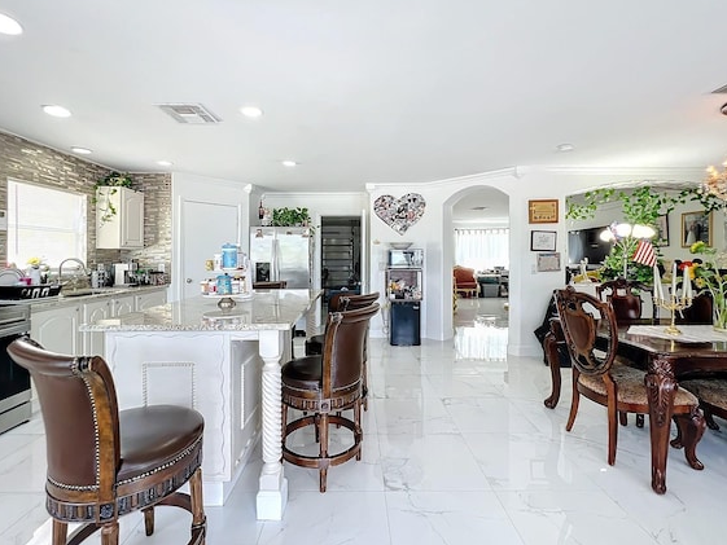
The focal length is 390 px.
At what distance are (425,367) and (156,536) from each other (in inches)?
126

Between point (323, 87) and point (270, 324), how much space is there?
154 cm

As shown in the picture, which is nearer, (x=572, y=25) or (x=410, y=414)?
(x=572, y=25)

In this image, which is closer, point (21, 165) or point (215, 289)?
point (215, 289)

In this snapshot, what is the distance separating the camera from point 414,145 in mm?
3814

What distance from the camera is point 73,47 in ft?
6.37

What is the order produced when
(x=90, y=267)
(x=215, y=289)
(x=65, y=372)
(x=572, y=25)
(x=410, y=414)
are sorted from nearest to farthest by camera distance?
(x=65, y=372) → (x=572, y=25) → (x=215, y=289) → (x=410, y=414) → (x=90, y=267)

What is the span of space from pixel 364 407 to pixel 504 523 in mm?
1487

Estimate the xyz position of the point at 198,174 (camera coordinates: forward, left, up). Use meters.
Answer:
(5.16, 2.19, 1.32)

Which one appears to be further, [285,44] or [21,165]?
[21,165]

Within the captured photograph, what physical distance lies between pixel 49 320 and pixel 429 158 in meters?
3.88

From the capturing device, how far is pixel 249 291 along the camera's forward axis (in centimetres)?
285

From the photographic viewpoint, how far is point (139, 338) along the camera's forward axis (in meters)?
1.96

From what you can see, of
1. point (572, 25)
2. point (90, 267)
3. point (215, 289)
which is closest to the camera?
point (572, 25)

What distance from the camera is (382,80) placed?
235 cm

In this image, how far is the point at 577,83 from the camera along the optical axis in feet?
7.91

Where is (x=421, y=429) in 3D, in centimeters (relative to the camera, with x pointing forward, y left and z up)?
(293, -42, -114)

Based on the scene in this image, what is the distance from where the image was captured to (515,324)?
5.11 m

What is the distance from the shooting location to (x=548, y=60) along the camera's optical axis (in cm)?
211

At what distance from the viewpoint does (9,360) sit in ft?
9.45

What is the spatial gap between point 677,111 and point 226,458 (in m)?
3.82

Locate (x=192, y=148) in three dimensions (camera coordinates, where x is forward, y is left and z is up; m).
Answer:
(3.88, 1.72, 1.25)

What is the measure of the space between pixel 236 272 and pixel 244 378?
2.56 ft
